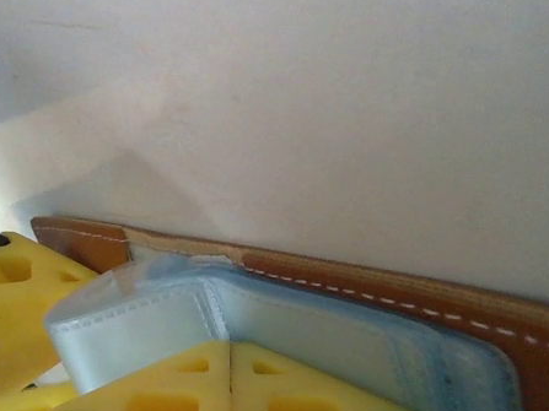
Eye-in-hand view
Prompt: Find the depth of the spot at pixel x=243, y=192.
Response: 80 mm

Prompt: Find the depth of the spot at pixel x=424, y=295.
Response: 63 mm

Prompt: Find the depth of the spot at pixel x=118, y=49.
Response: 85 mm

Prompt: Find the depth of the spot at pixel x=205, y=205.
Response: 89 mm

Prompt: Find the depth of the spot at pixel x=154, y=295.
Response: 89 mm

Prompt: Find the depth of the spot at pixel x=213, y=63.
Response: 71 mm

